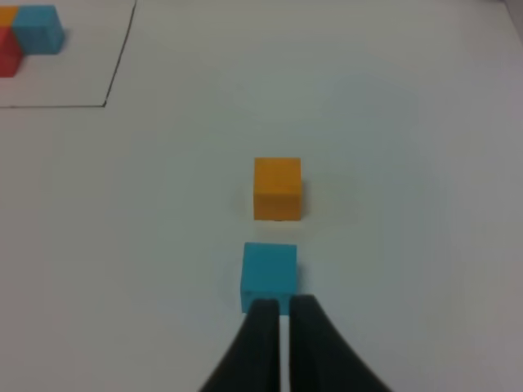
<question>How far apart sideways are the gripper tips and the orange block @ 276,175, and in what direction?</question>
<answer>1.8 centimetres to the right.</answer>
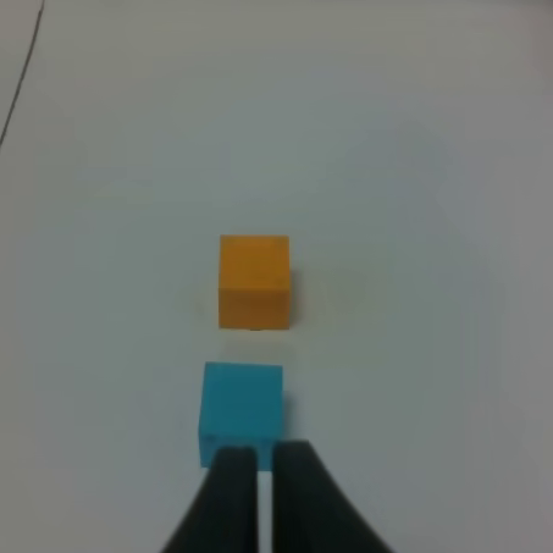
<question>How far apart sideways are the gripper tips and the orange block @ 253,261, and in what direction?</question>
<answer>1.8 centimetres to the right.</answer>
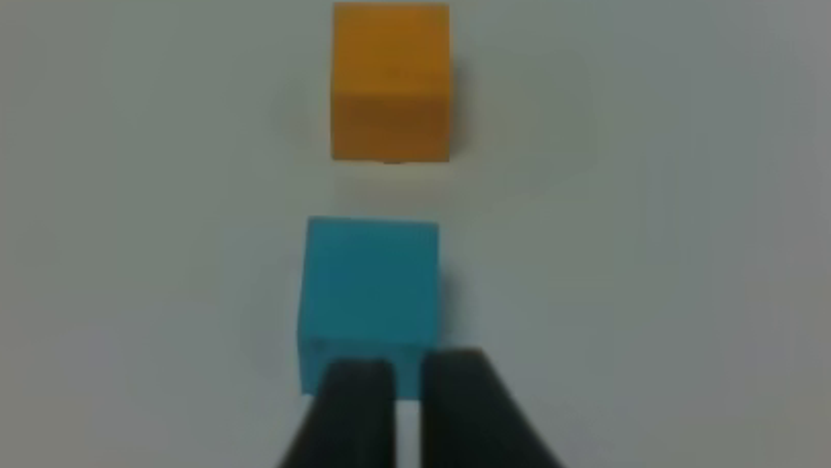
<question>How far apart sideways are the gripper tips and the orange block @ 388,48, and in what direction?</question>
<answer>1.8 centimetres to the right.</answer>
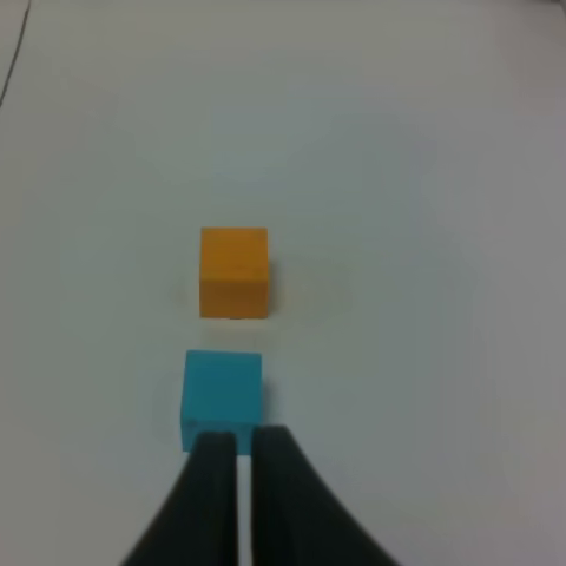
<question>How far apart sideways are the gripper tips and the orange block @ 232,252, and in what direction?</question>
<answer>1.8 centimetres to the right.</answer>
